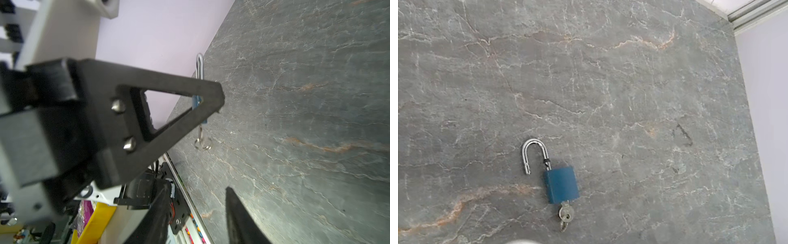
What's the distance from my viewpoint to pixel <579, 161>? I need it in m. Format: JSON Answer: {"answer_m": 0.408}
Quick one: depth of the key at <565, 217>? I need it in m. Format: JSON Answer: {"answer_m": 0.365}
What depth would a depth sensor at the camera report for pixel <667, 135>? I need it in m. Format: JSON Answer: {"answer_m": 0.544}
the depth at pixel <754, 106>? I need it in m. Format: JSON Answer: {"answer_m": 0.769}
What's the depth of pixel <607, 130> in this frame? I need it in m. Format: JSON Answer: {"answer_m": 0.457}
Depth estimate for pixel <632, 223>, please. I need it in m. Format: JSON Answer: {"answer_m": 0.440}
